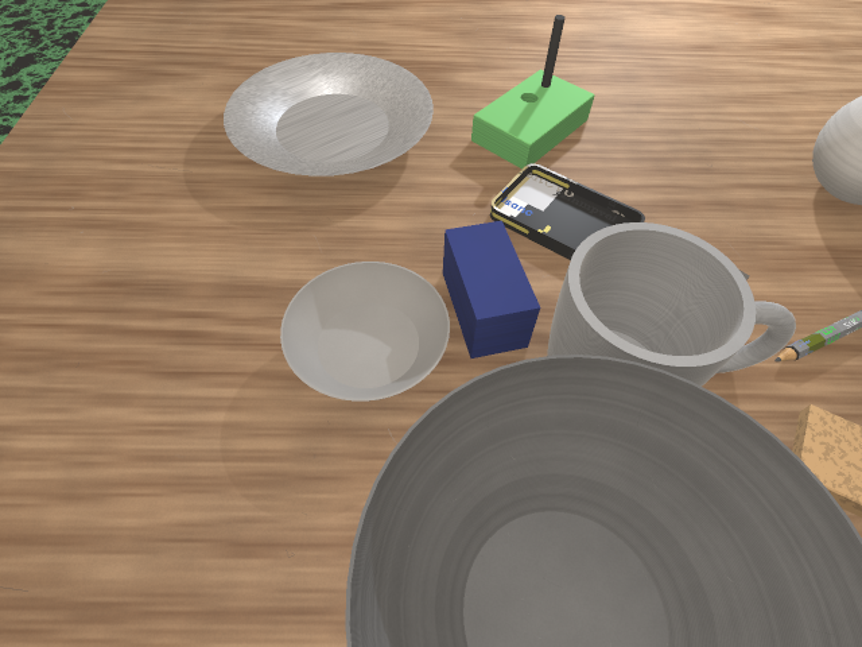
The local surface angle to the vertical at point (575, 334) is 1°.
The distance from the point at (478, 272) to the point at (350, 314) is 75 millimeters.
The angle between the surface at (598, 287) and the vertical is 4°.
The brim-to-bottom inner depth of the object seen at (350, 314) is 17 millimeters.
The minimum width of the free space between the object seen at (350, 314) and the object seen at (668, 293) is 49 millimeters.
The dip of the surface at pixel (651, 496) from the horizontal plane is 55°.
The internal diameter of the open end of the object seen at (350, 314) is 82 millimeters.
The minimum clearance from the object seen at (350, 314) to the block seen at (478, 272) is 9 millimeters.
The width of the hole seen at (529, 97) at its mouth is 12 millimeters.
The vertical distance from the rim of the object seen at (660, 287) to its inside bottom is 70 millimeters.
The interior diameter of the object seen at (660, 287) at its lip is 65 millimeters.
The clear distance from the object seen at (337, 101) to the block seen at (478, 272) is 83 millimeters.
